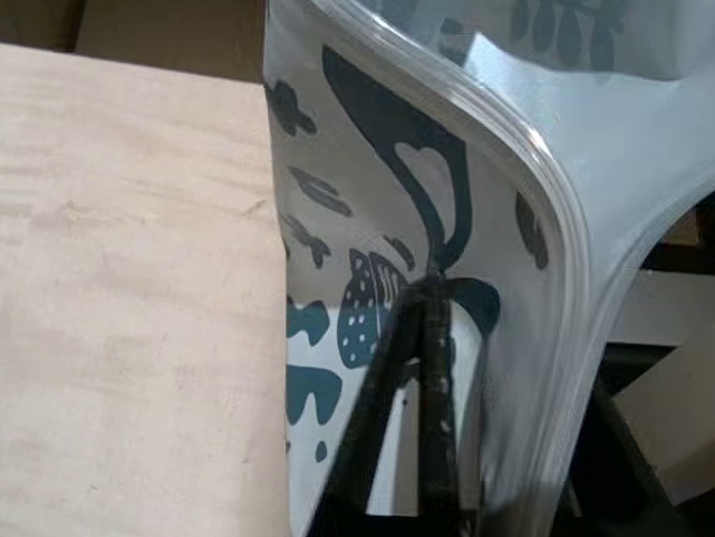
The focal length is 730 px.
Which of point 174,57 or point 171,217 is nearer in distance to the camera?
point 171,217

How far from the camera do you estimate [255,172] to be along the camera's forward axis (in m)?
0.334

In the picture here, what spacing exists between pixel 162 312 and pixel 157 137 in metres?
0.087

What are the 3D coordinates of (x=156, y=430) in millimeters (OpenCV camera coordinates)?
(-74, 61, 272)

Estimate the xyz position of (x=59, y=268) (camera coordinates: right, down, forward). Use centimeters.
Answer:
(-11.9, 0.0, 29.9)

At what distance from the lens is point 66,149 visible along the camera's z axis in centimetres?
32.7

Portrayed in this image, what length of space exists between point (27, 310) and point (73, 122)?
0.093 m

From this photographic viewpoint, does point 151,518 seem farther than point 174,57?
No

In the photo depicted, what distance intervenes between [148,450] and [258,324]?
2.56 inches

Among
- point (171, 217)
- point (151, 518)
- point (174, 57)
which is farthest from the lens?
point (174, 57)

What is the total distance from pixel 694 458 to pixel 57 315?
25.2 centimetres

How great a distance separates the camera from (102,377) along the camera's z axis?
0.279 metres

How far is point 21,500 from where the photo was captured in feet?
0.833

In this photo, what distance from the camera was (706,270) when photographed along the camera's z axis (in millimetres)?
446

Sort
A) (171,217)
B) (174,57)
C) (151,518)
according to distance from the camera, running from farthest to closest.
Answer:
(174,57), (171,217), (151,518)

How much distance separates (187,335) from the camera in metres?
0.292

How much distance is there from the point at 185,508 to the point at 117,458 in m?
0.031

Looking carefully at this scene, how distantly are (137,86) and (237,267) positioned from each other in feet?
0.342

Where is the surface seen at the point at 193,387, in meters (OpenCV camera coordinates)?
(-0.063, 0.046, 0.282)

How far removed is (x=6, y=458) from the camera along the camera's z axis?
260mm

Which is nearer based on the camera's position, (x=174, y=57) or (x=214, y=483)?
(x=214, y=483)

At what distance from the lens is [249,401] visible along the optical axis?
0.282m

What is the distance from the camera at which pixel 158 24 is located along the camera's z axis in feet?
4.517
